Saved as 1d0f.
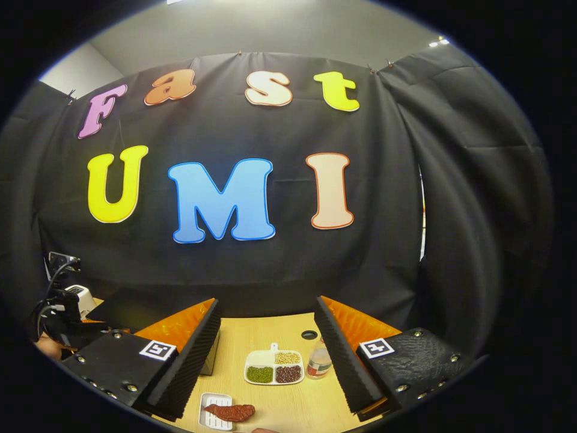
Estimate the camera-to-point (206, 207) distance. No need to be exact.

It's 540 mm away.

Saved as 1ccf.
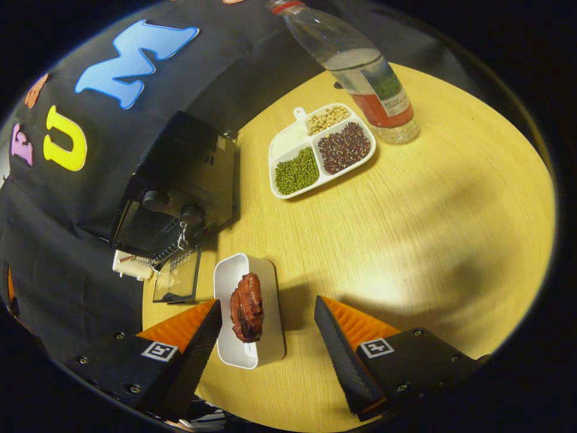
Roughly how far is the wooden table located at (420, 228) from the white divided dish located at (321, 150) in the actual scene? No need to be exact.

Approximately 155 mm.

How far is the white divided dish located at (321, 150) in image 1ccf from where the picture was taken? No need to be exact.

Roughly 227 mm from the viewpoint.

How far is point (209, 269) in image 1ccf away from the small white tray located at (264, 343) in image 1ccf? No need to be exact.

Somewhere around 211 mm.

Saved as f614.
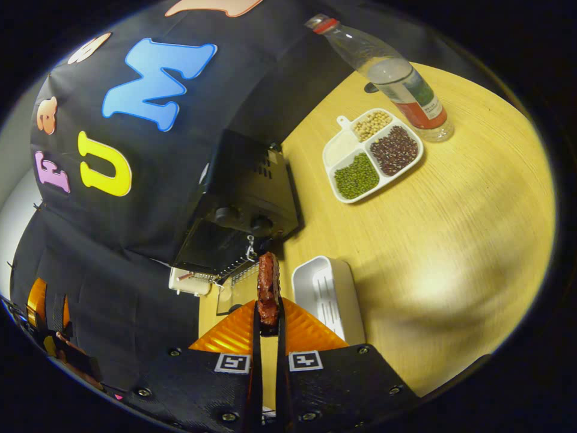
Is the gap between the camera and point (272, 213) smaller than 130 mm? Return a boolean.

False

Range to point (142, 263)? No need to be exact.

Somewhere near 752 mm.

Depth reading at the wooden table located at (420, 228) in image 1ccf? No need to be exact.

The wooden table located at (420, 228) in image 1ccf sits about 137 mm away.

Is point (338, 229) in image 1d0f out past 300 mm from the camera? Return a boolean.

True

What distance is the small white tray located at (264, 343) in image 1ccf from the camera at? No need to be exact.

That's 145 mm.

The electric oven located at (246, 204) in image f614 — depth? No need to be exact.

275 mm.

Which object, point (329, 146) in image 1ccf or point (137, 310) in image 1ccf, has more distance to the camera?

point (137, 310) in image 1ccf

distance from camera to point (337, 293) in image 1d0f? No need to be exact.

I'd estimate 653 mm.

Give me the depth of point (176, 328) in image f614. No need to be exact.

Estimated at 957 mm.

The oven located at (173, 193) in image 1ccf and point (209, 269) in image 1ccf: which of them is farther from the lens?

My answer is point (209, 269) in image 1ccf.

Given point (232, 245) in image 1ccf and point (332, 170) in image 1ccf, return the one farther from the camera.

Point (232, 245) in image 1ccf, I'd say.

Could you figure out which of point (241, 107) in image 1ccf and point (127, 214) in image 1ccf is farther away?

point (241, 107) in image 1ccf

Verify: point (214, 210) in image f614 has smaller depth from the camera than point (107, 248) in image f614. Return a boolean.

True

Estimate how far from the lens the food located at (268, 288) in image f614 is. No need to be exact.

Depth: 107 mm.

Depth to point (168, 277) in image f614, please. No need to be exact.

Roughly 819 mm.

